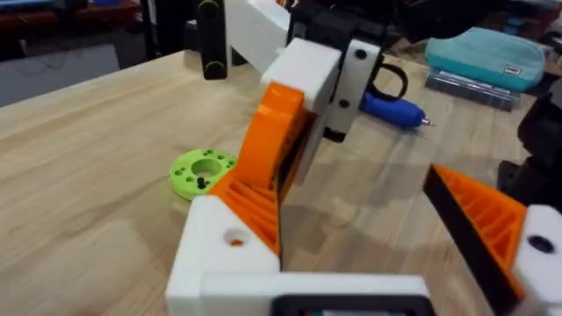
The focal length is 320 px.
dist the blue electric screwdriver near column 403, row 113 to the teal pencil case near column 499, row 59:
34 centimetres
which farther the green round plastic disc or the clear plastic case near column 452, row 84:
the clear plastic case
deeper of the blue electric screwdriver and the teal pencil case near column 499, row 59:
the teal pencil case
